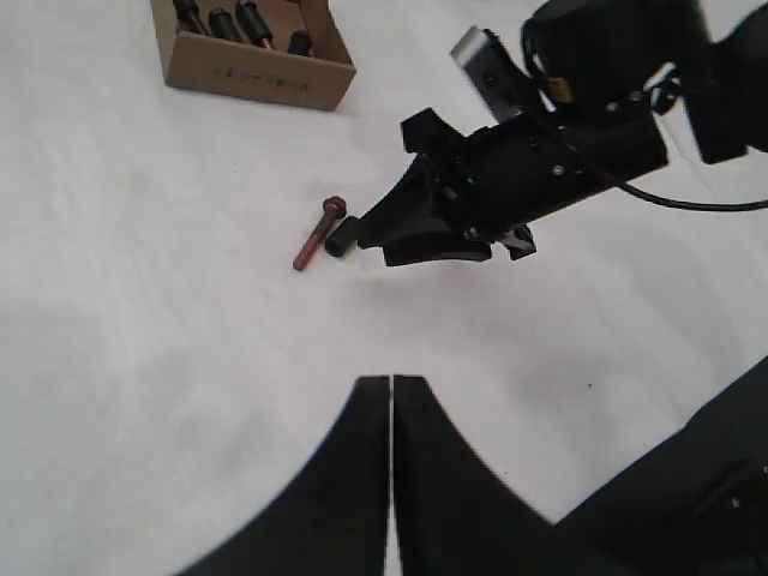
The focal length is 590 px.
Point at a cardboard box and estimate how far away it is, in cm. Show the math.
Location: (198, 63)
Edges: (160, 55), (348, 55)
Size in the image = 348 − 160 = 188 px
True size ≈ 15.3 cm
Depth = focal length × true size / size in the image = 590 × 15.3 / 188 = 48.0 cm
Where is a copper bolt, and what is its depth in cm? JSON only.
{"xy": [334, 207], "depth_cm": 46.2}
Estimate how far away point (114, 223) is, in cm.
38.5
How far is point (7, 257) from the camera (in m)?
0.344
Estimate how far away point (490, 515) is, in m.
0.070
